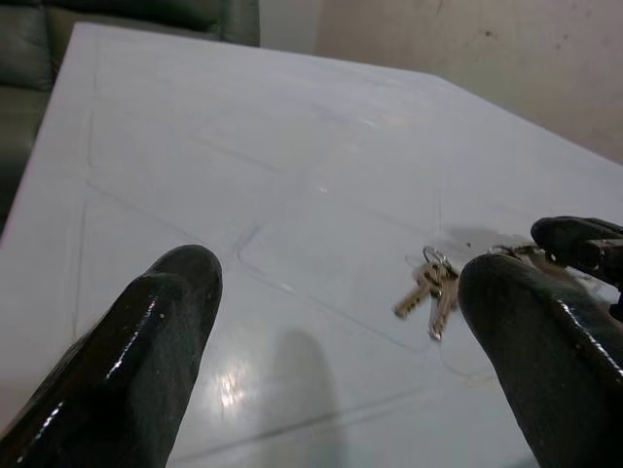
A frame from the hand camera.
(1) Pick the farther one: pixel column 167, row 146 or pixel column 293, row 59.
Solution: pixel column 293, row 59
(2) Depth estimate for pixel column 65, row 187, please. Report lengths in m. Just the number.
Solution: 0.231
(3) Distance between pixel column 65, row 187 and pixel column 506, row 389 please
Report lengths in m. Just the number.
Solution: 0.244
(4) nearer the camera? pixel column 314, row 187 or pixel column 506, row 389
Solution: pixel column 506, row 389
(5) How far off is pixel column 290, row 363 from whoever took this picture? Report lengths in m. Just the number.
Solution: 0.157
(6) Estimate how far from the lens pixel column 291, row 166 is. Report lengths in m. Just the number.
Solution: 0.327
